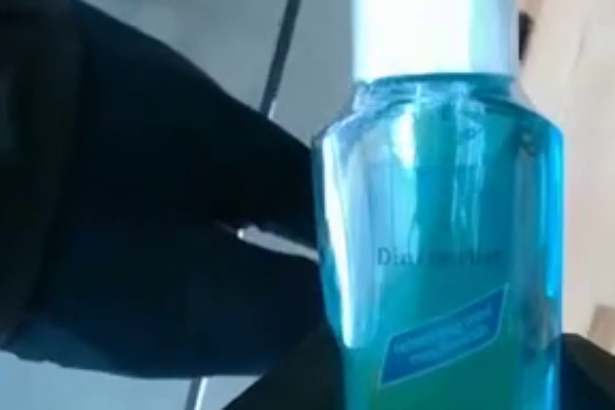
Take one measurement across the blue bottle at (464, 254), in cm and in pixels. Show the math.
True size ≈ 3.3 cm
Endpoints: (319, 254), (562, 254)
Apparent size = 562 - 319 = 243 px
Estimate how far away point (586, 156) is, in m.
0.336
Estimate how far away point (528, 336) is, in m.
0.089
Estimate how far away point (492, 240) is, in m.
0.086
